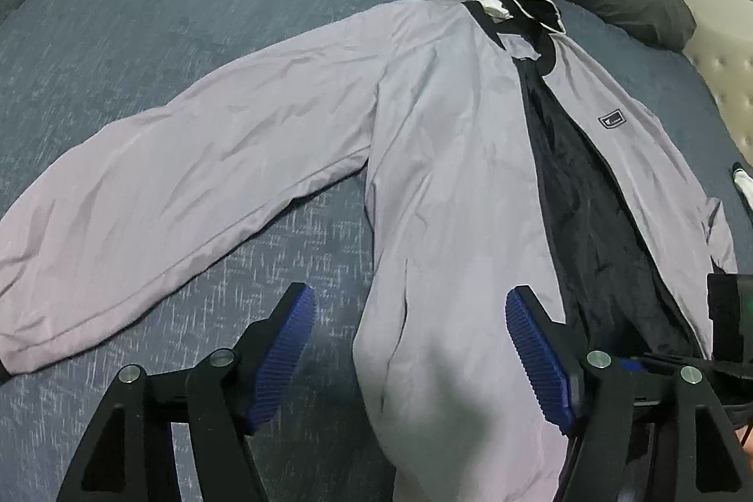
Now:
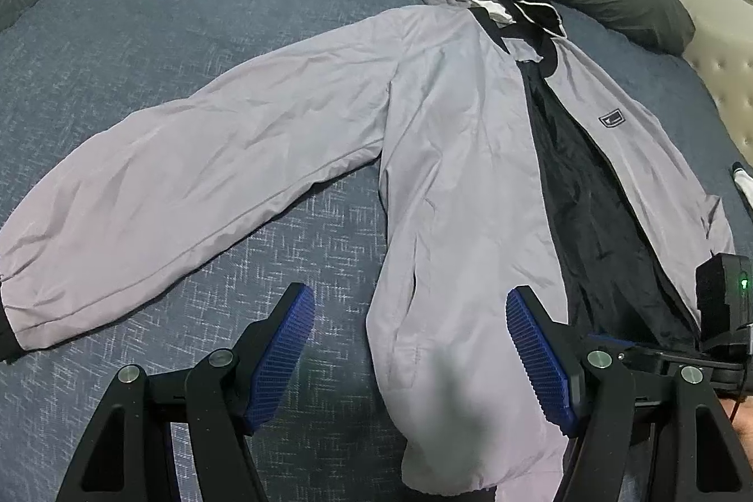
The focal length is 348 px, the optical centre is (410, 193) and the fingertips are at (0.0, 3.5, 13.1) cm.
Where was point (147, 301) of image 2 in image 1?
[125, 325]
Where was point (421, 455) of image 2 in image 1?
[415, 484]
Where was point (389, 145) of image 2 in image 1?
[377, 154]
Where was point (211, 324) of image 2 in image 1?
[190, 349]
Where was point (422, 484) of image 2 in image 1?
out of view
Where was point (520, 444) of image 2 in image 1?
[518, 467]
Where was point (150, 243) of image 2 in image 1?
[125, 265]
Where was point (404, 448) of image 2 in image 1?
[394, 476]
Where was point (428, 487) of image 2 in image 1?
out of view
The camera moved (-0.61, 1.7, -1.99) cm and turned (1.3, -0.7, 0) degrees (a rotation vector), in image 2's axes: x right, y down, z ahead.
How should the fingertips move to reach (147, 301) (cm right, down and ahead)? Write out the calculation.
Same point in image 1: (125, 325)
Lens distortion: too large to triangulate
Estimated depth: about 17.7 cm
Right of the camera: about -17.9 cm
Down from the camera: about 7.3 cm
From the fingertips = (right, down, depth) - fingertips = (-17.9, 7.3, 17.7) - (0.0, 3.5, 13.1) = (-17.9, 3.8, 4.6) cm
Between the fingers? no
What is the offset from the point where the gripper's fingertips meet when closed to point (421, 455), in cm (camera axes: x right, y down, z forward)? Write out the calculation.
Same point in image 1: (415, 484)
Lens distortion: too large to triangulate
Estimated depth: about 17.7 cm
Right of the camera: about 0.7 cm
Down from the camera: about 16.9 cm
From the fingertips = (right, down, depth) - fingertips = (0.7, 16.9, 17.7) - (0.0, 3.5, 13.1) = (0.7, 13.4, 4.6) cm
Between the fingers? no
